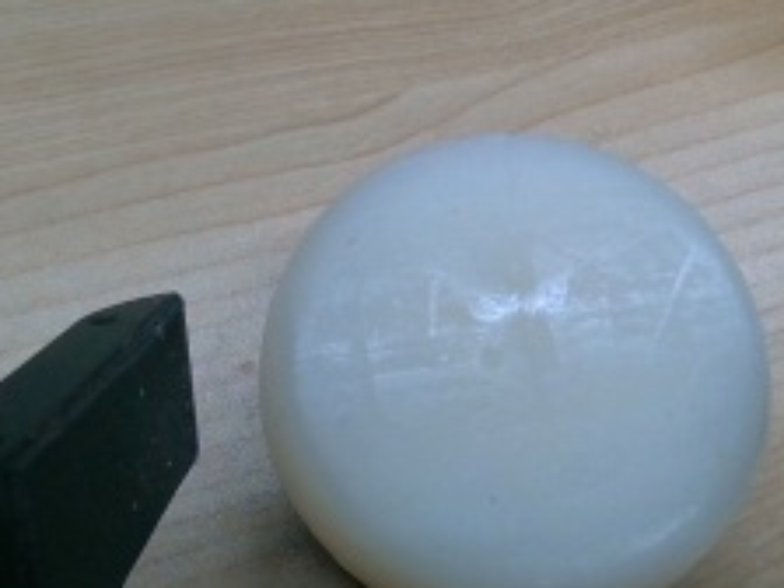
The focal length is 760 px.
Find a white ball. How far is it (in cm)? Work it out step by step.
Position in the image: (512, 386)
Opposite edges: (264, 385), (764, 385)
Span in the image = 764 − 264 = 500 px
Physical span ≈ 6.2 cm
Depth = focal length × physical span ÷ span in the image = 760 × 6.2 ÷ 500 = 9.4 cm
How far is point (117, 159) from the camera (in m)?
0.15
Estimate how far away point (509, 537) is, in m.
0.09
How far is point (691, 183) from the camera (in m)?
0.15
